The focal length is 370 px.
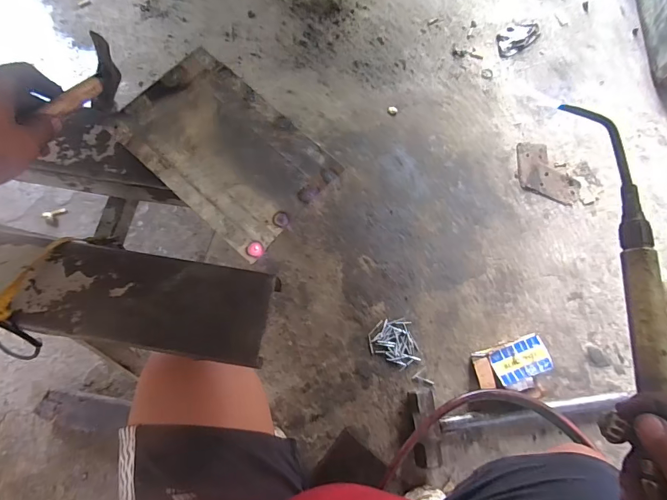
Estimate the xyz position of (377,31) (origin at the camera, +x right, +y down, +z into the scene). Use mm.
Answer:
(129, -649, 1105)

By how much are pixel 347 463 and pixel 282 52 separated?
107.7cm

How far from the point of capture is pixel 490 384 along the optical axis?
77.4 centimetres

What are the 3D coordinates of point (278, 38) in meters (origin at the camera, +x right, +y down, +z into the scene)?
(-0.164, -0.634, 1.100)

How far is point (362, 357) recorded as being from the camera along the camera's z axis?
33.95 inches

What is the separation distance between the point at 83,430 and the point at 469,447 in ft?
2.651

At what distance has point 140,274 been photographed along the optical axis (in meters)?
0.393

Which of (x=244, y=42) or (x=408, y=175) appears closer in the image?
(x=408, y=175)

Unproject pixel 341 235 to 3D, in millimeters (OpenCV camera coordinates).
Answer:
(19, -37, 938)

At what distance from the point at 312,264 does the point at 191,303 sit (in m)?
0.539

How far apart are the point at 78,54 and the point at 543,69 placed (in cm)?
135.2

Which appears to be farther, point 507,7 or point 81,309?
point 507,7

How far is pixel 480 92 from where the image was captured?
104.3 centimetres

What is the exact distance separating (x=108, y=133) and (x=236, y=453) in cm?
41.3

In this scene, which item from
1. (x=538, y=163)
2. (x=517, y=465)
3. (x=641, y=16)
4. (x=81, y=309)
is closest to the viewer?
(x=81, y=309)

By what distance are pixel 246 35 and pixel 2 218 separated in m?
0.818

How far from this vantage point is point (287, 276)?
2.993 feet

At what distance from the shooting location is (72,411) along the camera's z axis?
0.753 meters

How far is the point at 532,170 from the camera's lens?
97.3 centimetres

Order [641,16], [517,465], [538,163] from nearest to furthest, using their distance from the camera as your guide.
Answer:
[517,465] < [538,163] < [641,16]

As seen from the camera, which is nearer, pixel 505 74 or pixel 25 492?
pixel 25 492

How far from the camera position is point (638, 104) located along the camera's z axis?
1.002 meters

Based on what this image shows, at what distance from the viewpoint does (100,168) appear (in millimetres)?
427
